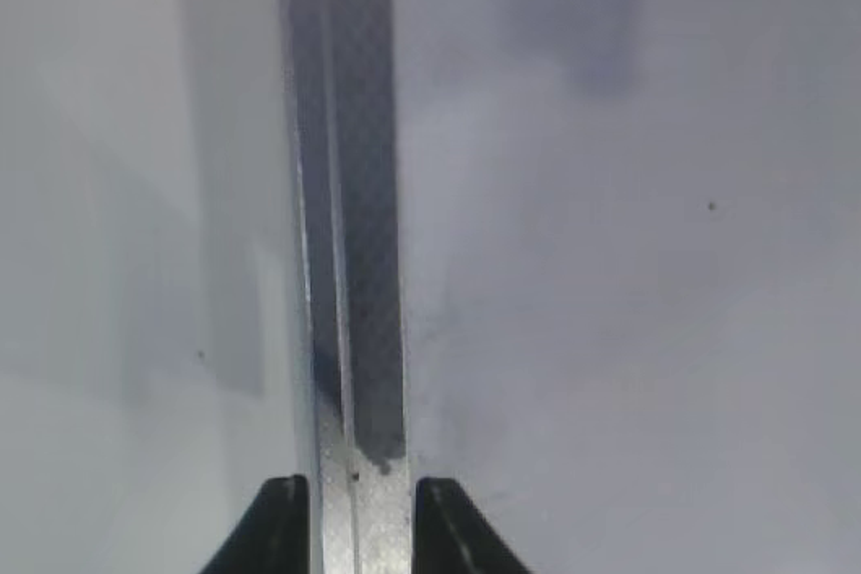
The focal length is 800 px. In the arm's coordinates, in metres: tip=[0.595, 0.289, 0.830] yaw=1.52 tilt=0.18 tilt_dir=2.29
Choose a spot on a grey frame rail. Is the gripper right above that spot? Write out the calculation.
Grey frame rail: pixel (356, 287)
Where the gripper would land: (340, 461)
Gap right in the picture ≈ 0.003 m
Gap up in the picture ≈ 0.033 m
Picture right, in the arm's axes = (cos(yaw), sin(yaw)) = (cos(1.52), sin(1.52)) = (0.051, 0.999)
Picture up, in the arm's axes = (-sin(yaw), cos(yaw)) = (-0.999, 0.051)
Move = gap right × picture right + gap up × picture up = 0.003 × (0.051, 0.999) + 0.033 × (-0.999, 0.051) = (-0.033, 0.005) m
Goal = tip + move = (0.595, 0.289) + (-0.033, 0.005) = (0.562, 0.294) m
Distance to move = √((-0.033)² + 0.005²) = 0.033 m
Lined up (within 0.02 m)? 0.033 ≥ 0.02, so no
